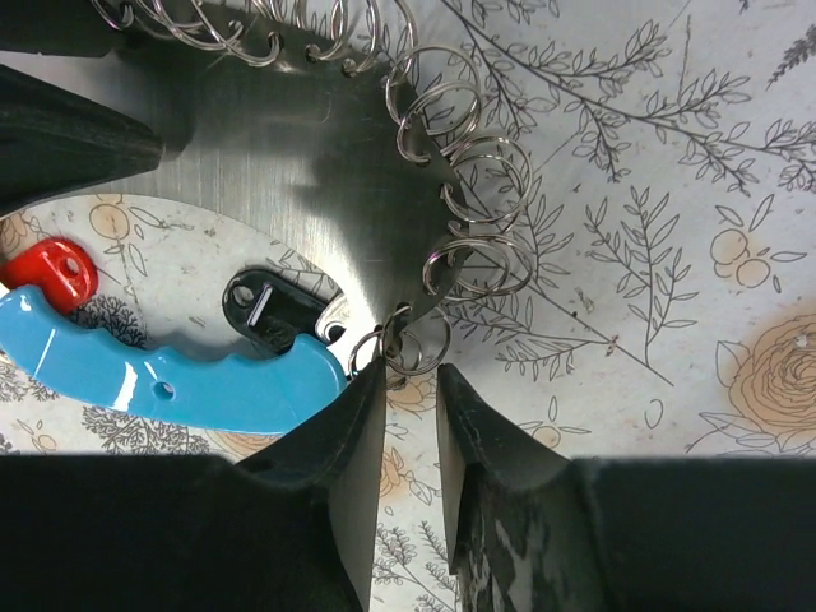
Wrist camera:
Question: If a person looks straight into the lens, is the blue handle on their right side relative to the red-tagged key at column 55, row 264? Format: JSON
Answer: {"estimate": "no"}

Question: If the picture were mirrored top-to-bottom, would the blue handle then sit nearer the bottom edge than the red-tagged key at column 55, row 264? Format: JSON
Answer: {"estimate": "no"}

Question: To approach the red-tagged key at column 55, row 264 from the side away from the blue handle, do I come in from the left or right, in the camera view? Format: JSON
Answer: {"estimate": "left"}

